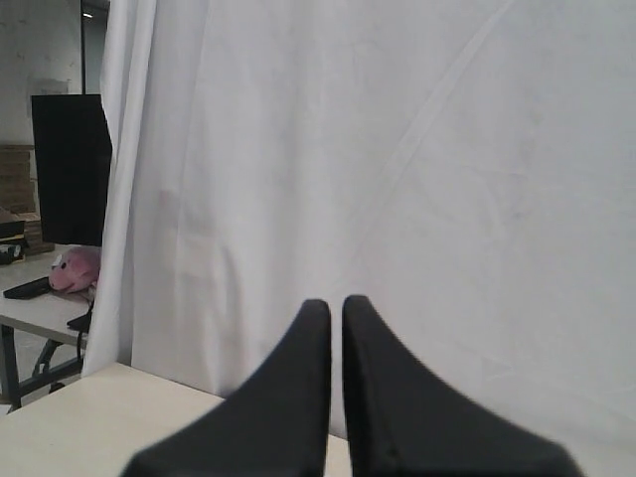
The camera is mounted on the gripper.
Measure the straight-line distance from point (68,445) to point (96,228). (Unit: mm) 606 mm
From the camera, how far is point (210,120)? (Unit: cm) 79.3 cm
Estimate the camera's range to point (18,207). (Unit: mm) 4336 mm
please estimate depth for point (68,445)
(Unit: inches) 28.7 in
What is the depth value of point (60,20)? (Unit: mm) 4510 mm
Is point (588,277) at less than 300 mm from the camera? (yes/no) no
